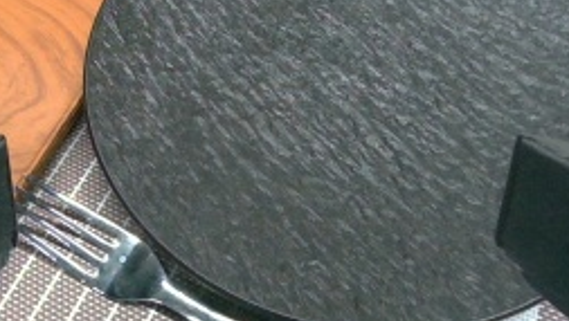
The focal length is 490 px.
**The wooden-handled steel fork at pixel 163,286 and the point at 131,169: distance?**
roughly 4.3cm

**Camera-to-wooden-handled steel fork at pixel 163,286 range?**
The camera is 17.1cm from the wooden-handled steel fork at pixel 163,286.

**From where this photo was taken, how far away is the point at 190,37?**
19.7cm from the camera.

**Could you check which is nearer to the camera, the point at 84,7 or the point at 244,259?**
The point at 244,259 is closer to the camera.

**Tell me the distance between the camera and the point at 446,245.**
It's about 17.0cm away.

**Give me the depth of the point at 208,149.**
About 17.8cm.

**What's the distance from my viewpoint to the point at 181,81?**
The depth is 18.8cm.

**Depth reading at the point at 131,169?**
It's 16.9cm away.

